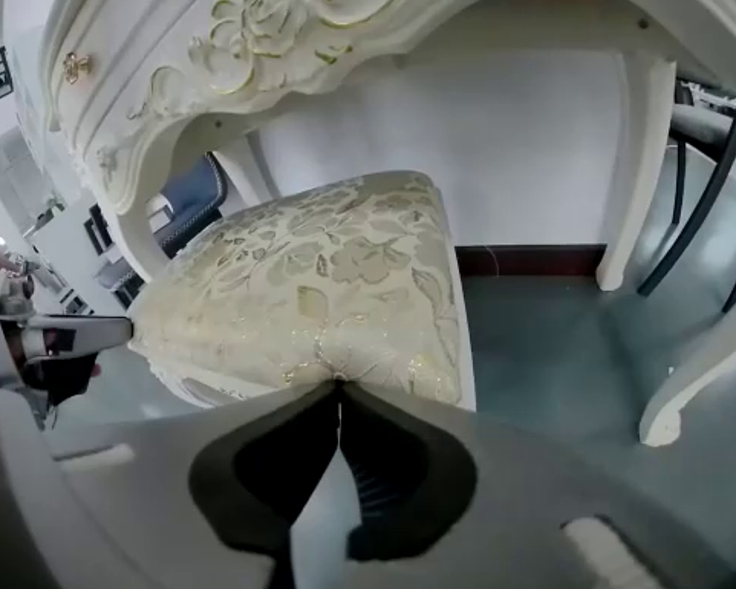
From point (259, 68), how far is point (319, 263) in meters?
0.12

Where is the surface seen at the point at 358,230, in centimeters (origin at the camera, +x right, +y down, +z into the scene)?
(-0.6, -4.2, 14.6)

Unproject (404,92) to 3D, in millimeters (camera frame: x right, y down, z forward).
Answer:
(85, -398, 365)

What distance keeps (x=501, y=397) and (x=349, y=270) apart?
1.550ft

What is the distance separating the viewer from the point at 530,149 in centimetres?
38.0

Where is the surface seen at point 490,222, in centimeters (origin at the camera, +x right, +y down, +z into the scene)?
(31.0, -17.4, 53.7)

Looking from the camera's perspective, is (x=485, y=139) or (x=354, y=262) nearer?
(x=354, y=262)

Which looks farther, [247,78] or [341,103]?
[341,103]

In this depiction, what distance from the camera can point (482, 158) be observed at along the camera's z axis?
0.43 m

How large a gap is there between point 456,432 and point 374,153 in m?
0.56

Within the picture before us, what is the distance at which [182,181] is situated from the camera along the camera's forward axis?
523mm

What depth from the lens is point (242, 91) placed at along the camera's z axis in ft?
0.30

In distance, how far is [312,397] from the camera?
90mm

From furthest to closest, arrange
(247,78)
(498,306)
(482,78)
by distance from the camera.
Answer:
(498,306)
(482,78)
(247,78)

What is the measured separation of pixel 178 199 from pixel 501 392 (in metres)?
1.05

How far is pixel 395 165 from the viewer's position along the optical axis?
49.3 cm

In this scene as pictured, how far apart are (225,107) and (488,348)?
59.9 cm

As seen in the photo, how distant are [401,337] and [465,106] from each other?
1.604 feet

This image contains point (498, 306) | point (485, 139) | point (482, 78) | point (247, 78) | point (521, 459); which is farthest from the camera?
point (498, 306)

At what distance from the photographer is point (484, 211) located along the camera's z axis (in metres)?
0.52

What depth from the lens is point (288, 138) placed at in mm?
490

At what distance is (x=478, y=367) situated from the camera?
48.8 centimetres

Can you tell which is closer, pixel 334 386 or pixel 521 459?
pixel 521 459
